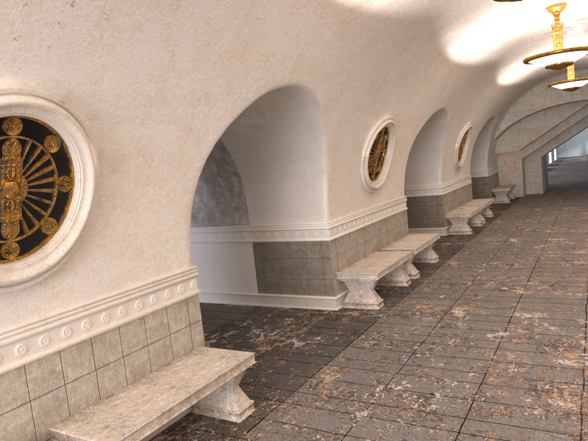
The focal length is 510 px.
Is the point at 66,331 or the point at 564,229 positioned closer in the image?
the point at 66,331

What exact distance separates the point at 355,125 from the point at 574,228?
6.89m

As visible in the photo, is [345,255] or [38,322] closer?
[38,322]

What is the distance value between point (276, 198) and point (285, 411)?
3.53 meters

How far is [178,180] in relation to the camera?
4.30 m

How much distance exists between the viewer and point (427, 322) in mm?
6082

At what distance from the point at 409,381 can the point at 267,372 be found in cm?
142

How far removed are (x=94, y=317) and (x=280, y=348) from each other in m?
2.56

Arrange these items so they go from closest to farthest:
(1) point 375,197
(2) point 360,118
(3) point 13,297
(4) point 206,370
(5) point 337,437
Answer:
(3) point 13,297 < (5) point 337,437 < (4) point 206,370 < (2) point 360,118 < (1) point 375,197

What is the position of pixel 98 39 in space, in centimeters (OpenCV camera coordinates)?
(-119, -110, 310)

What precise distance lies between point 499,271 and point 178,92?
20.4ft

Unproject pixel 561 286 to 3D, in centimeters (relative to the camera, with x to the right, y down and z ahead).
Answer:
(367, 90, 699)

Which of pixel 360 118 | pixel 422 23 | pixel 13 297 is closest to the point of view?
pixel 13 297

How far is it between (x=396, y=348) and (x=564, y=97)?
14.1 metres

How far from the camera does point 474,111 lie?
12778 mm

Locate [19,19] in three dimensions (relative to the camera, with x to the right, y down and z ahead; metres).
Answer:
(-1.43, -1.05, 2.66)

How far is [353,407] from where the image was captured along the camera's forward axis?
4.21 m

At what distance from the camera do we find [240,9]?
3872mm

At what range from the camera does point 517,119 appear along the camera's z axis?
16.9m

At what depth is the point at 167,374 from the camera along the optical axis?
13.2 feet

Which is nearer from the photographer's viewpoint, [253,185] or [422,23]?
[422,23]

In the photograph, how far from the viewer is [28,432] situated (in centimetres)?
322

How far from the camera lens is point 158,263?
4.21m
